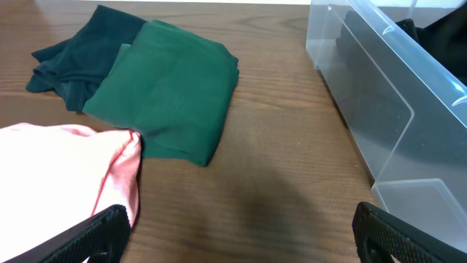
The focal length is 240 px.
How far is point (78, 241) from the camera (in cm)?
6.7
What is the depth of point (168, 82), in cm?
24.6
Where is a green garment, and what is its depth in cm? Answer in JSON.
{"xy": [163, 96], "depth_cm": 23.8}
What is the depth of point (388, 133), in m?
0.195
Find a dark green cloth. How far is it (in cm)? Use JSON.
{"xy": [76, 61], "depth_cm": 32.8}
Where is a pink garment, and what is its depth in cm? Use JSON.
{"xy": [68, 164], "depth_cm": 20.1}
